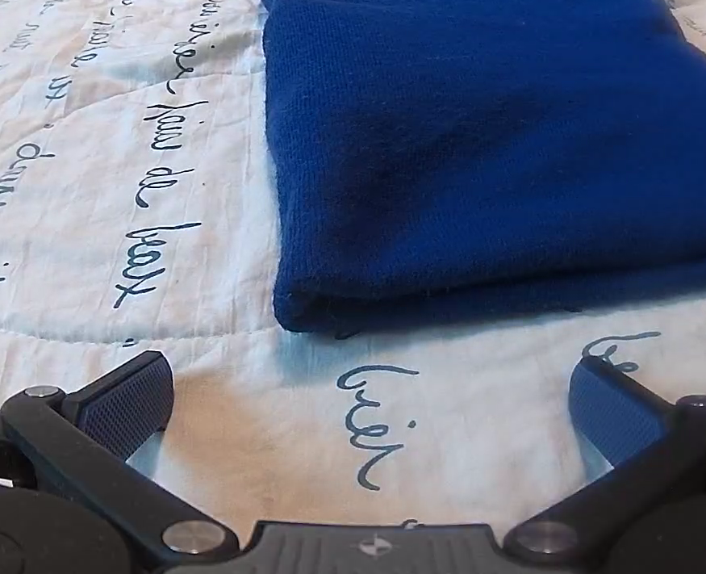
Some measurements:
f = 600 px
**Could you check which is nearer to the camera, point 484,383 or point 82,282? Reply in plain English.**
Measured from the camera, the closer of point 484,383 and point 82,282 is point 484,383.

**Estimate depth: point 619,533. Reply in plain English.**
The estimated depth of point 619,533 from the camera is 2.5 inches.

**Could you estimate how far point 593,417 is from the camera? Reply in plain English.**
Point 593,417 lies at roughly 4.8 inches from the camera.

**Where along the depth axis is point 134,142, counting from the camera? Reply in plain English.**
The distance from the camera to point 134,142 comes out to 8.9 inches.

